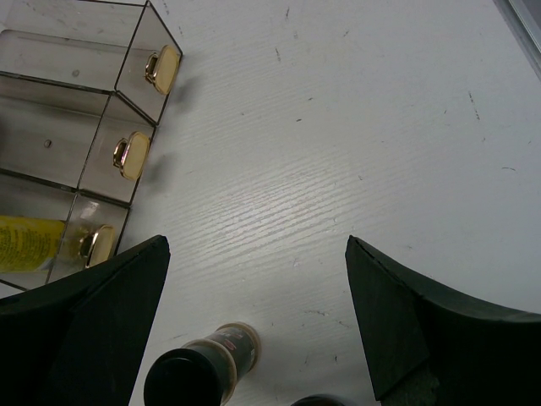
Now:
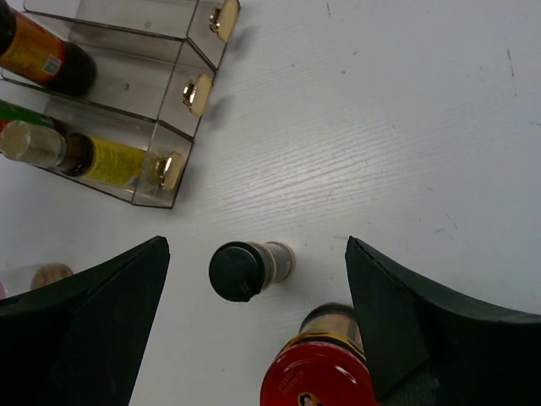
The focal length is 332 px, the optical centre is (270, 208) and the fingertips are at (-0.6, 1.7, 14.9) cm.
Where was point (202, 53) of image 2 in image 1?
[136, 107]
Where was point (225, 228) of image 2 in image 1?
[171, 310]
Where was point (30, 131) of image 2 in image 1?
out of view
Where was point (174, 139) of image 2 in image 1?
[103, 208]
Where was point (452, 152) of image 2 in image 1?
[428, 204]
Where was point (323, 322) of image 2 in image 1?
out of view
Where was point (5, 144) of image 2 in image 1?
out of view
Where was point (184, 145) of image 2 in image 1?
[118, 213]
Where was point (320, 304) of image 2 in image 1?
[297, 399]
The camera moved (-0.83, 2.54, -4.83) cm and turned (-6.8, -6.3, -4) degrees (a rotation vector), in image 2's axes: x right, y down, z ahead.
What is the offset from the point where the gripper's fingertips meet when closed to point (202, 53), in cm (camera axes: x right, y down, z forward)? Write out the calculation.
In image 1: (136, 107)
Lens distortion: small
Without the rotation = (136, 107) rotated by (6.8, 6.3, 4) degrees = (180, 59)
Disparity in x = 180 - 202 = -22 px
Pixels from centre = 180 - 270 = -90 px
Depth = (focal length × move right - pixels from centre × move ahead) / disparity = (332 × (-0.83) - (-90) × (-4.83)) / (-22) = (-275.56 - 434.7) / (-22) = -710.26 / (-22) = 32.3 cm
Right of the camera = (x - centre x) × depth / focal length = (202 - 270) × 32.3 / 332 = -6.6 cm
Down from the camera = (y - centre y) × depth / focal length = (53 - 208) × 32.3 / 332 = -15.1 cm
From the fingertips = (right, down, depth) - fingertips = (-6.6, -15.1, 32.3) - (-0.6, 1.7, 14.9) = (-6.0, -16.8, 17.4) cm
Between the fingers? no
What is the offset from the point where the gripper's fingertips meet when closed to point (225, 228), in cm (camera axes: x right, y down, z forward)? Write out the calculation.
In image 1: (171, 310)
Lens distortion: small
Without the rotation = (171, 310) rotated by (6.8, 6.3, 4) degrees = (207, 261)
Disparity in y = 261 - 228 = 33 px
Pixels from centre = 261 - 208 = 53 px
Depth = (focal length × move down - pixels from centre × move ahead) / disparity = (332 × 2.54 - 53 × (-4.83)) / 33 = (843.28 - (-255.99)) / 33 = 1099.27 / 33 = 33.3 cm
Right of the camera = (x - centre x) × depth / focal length = (225 - 270) × 33.3 / 332 = -4.5 cm
Down from the camera = (y - centre y) × depth / focal length = (228 - 208) × 33.3 / 332 = 2.0 cm
From the fingertips = (right, down, depth) - fingertips = (-4.5, 2.0, 33.3) - (-0.6, 1.7, 14.9) = (-3.9, 0.3, 18.4) cm
Between the fingers? no
